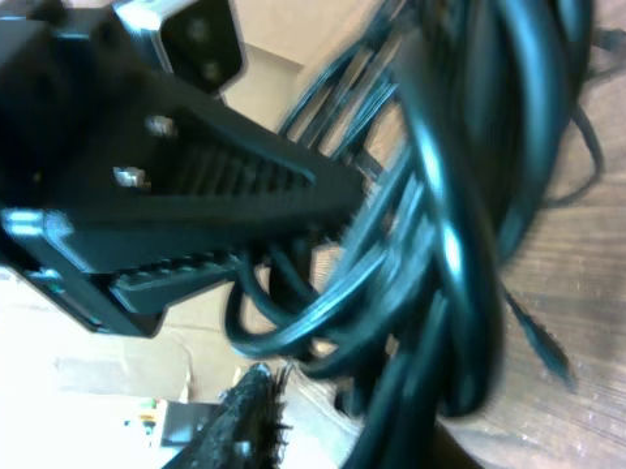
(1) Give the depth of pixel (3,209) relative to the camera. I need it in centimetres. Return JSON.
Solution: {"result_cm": 10.6}
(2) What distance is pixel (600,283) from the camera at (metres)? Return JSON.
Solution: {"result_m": 0.228}
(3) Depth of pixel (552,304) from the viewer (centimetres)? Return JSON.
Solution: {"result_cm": 25.5}
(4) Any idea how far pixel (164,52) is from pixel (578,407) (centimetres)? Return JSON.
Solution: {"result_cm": 27.1}
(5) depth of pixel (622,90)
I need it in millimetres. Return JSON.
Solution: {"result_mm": 237}
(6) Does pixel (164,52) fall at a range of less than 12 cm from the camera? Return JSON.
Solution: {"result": false}
